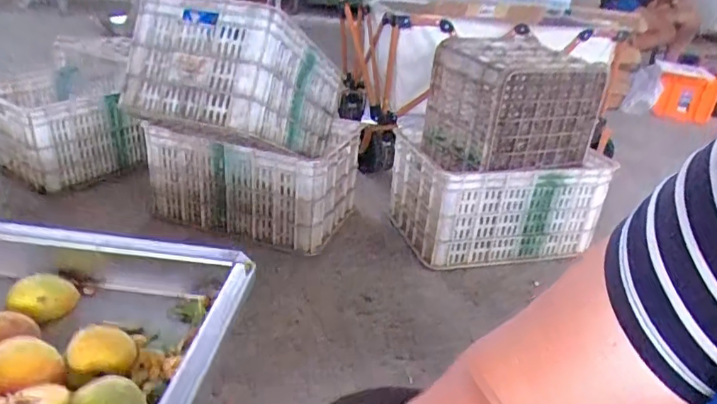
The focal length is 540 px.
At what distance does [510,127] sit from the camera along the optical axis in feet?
4.28

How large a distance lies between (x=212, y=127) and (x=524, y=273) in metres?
0.91

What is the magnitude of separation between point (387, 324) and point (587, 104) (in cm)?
77.1

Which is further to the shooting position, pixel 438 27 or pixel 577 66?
pixel 438 27

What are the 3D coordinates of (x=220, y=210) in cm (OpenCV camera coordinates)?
(-40.1, 2.4, 156.8)

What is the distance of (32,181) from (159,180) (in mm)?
469

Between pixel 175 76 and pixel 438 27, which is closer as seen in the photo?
pixel 175 76

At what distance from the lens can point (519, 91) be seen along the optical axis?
4.180 feet

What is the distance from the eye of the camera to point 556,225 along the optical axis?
4.879 ft

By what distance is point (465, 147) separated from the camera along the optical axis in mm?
1397

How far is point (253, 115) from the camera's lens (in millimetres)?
1162

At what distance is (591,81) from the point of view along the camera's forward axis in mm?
1361

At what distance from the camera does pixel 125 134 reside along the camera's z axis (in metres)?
1.72

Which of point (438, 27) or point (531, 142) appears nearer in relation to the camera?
point (531, 142)

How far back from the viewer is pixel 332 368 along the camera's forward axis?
125.4 cm

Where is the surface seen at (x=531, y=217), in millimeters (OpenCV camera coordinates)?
(465, 41, 1446)

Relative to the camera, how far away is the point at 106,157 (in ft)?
5.62

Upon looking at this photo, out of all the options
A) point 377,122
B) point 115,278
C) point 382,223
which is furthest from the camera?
point 377,122

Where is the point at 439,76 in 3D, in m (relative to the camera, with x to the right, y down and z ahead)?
(0.212, -0.328, 1.406)

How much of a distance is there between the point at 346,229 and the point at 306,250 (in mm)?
135

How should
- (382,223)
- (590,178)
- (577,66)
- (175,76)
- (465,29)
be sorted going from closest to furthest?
1. (175,76)
2. (577,66)
3. (590,178)
4. (382,223)
5. (465,29)

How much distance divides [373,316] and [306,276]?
0.21m

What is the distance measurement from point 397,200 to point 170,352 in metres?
1.11
